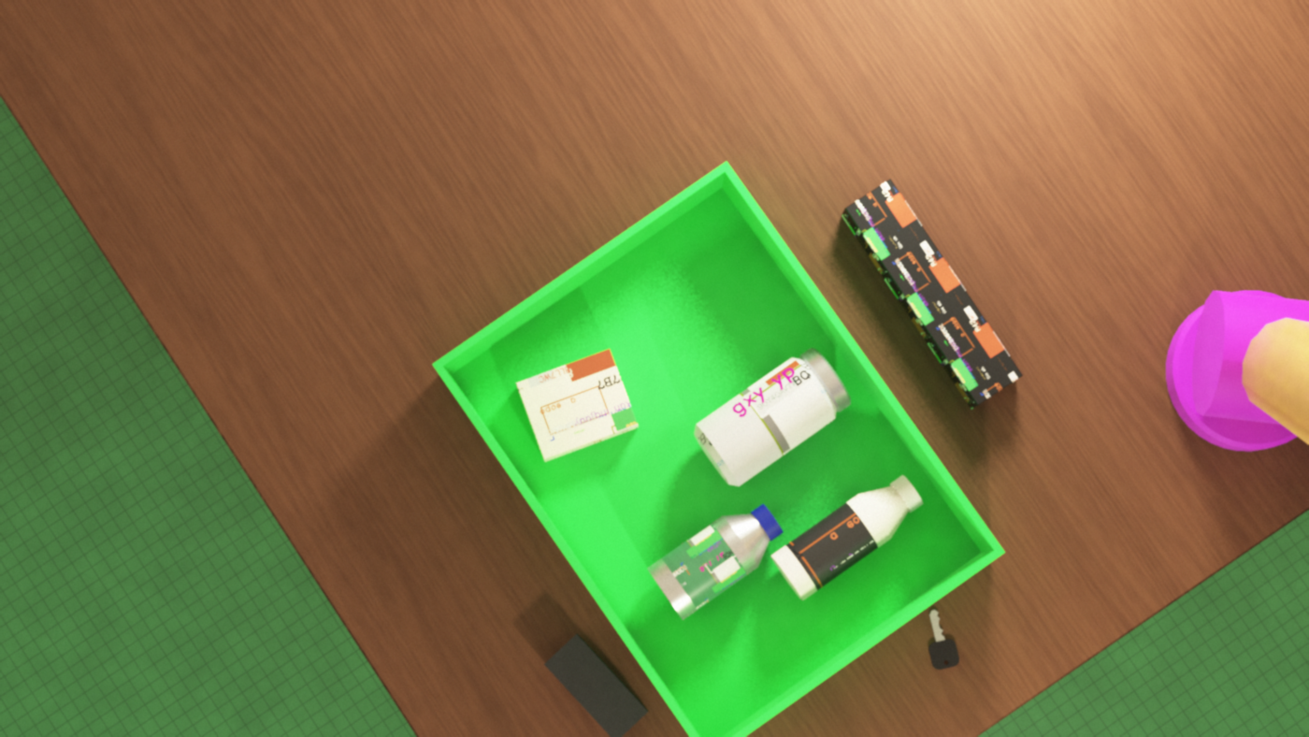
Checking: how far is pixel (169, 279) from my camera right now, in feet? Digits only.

6.4

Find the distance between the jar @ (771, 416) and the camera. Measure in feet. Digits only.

6.1

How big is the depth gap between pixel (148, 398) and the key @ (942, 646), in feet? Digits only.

3.1

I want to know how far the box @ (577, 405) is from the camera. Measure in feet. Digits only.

6.2

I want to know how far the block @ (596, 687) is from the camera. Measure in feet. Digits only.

6.2

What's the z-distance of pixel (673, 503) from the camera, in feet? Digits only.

6.3

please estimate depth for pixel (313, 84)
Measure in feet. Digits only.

6.4

